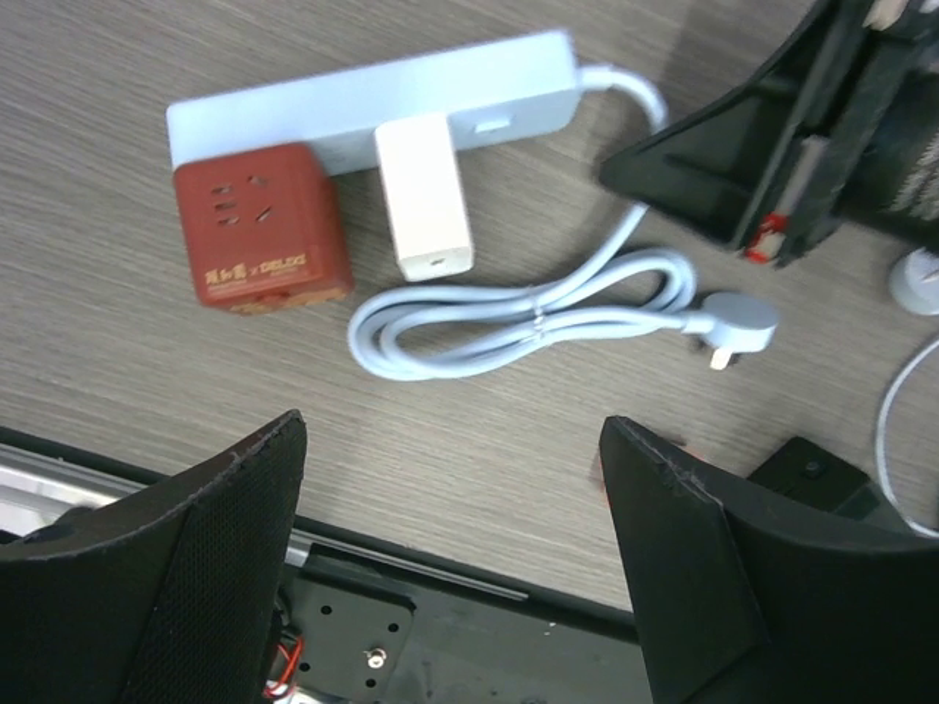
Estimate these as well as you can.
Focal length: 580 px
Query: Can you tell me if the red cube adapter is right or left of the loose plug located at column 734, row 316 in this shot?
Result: left
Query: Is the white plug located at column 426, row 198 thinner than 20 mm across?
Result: no
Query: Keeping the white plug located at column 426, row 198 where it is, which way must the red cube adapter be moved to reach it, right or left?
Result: right
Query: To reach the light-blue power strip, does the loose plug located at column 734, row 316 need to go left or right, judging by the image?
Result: left
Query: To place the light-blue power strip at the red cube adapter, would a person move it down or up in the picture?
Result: down
